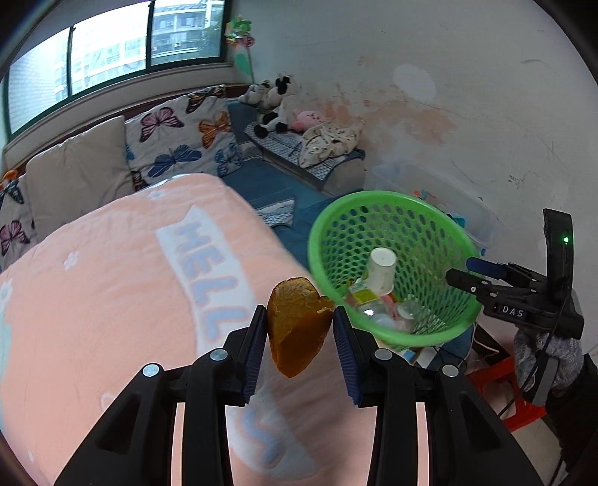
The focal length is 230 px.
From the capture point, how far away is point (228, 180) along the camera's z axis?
1077mm

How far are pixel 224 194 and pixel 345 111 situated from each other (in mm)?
891

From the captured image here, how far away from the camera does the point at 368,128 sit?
91.5 centimetres

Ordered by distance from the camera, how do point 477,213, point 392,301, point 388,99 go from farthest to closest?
point 388,99 → point 477,213 → point 392,301

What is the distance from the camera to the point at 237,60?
111.6cm

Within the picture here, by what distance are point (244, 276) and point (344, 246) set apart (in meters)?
0.21

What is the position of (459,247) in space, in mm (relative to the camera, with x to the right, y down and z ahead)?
(270, -12, 316)

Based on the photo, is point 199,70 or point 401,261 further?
point 199,70

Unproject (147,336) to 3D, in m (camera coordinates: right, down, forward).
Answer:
(-0.166, 0.090, 0.202)

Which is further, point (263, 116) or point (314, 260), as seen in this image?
point (263, 116)

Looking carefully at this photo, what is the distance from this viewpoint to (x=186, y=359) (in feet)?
0.64

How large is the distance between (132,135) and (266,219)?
74.5 centimetres

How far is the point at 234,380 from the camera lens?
66 millimetres

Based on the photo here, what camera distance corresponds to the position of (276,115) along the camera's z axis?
1.08 metres

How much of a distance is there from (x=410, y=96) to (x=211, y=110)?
91.3 cm

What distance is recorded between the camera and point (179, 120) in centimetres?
82.8

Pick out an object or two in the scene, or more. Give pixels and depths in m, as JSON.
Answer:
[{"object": "peach-pink bed blanket", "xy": [112, 280], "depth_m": 0.242}]

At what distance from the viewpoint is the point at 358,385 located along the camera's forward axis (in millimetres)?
64
